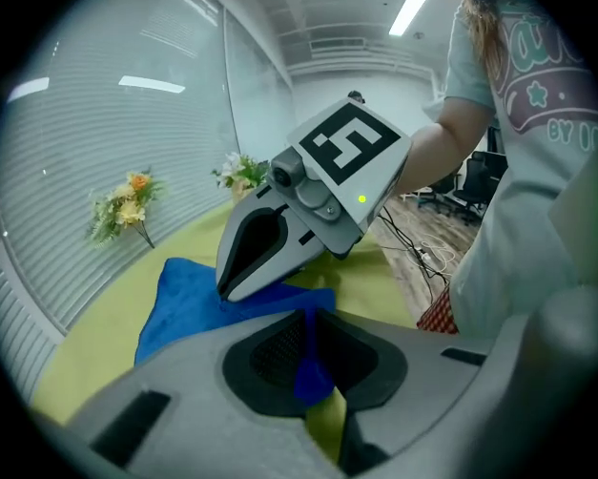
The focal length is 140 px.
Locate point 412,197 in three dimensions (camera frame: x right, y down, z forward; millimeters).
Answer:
(2445, -899, 2540)

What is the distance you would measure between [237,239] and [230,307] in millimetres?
72

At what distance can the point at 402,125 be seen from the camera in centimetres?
188.7

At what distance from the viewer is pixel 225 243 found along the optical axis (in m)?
0.131

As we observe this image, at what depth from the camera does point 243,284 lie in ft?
0.377

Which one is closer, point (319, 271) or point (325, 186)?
point (325, 186)

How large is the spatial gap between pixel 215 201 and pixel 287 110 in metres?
2.143

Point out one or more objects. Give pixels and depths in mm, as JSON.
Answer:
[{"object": "blue towel", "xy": [186, 299], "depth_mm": 150}]

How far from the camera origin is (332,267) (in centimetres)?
17.8

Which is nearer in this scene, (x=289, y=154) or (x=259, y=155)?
(x=289, y=154)

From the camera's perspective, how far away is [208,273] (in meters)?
0.188

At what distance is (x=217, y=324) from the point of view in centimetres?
12.2

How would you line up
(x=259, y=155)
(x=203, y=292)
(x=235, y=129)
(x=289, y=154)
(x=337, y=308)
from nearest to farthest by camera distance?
(x=289, y=154), (x=337, y=308), (x=203, y=292), (x=235, y=129), (x=259, y=155)

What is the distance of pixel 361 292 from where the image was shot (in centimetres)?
13.8

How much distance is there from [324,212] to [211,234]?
1.163ft

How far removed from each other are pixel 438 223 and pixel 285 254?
2.472 m

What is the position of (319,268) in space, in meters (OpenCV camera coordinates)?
(0.026, 0.037, 0.181)

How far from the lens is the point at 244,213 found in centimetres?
13.3
